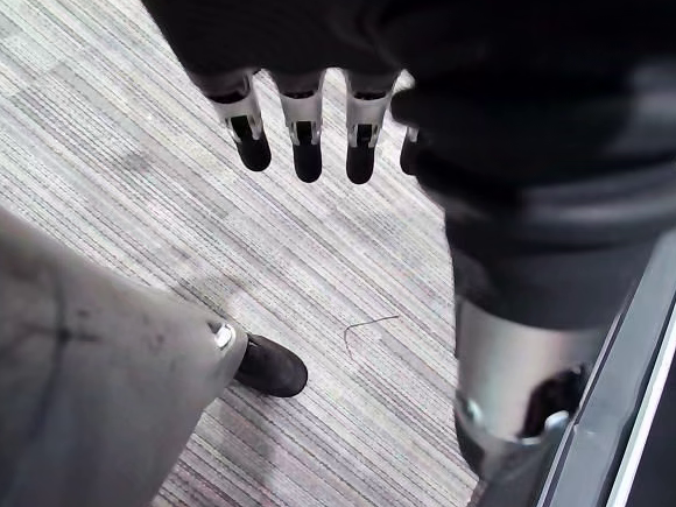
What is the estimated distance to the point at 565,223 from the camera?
6.1 centimetres

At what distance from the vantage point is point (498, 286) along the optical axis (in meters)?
0.074

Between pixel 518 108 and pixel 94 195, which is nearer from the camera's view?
pixel 518 108

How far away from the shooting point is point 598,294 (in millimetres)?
70

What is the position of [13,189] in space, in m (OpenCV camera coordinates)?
(-0.446, -0.088, 0.497)

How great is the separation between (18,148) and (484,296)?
2.194 feet

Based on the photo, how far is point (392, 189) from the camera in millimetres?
663

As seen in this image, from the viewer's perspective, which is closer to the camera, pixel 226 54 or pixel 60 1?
pixel 226 54

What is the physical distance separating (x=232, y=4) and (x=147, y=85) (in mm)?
634

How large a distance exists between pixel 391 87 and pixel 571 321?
0.101m

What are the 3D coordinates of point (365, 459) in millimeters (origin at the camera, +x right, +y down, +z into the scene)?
(40, 300, 510)

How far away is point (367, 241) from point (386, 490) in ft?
1.243

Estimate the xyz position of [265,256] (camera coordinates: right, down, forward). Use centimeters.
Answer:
(-11.4, 0.5, 56.0)

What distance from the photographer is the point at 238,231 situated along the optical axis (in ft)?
1.837

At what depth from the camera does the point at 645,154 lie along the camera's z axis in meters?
0.055

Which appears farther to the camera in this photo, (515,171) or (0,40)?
(0,40)

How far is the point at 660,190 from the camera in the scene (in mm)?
63

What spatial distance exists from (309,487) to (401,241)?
1.331ft

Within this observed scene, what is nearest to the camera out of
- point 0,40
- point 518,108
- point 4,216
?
point 518,108

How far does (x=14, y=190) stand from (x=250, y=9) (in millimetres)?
608

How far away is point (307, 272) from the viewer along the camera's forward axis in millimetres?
571

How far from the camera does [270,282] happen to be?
551 mm

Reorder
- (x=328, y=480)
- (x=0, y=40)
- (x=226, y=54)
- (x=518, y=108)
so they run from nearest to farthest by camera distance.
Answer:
(x=518, y=108) < (x=226, y=54) < (x=328, y=480) < (x=0, y=40)
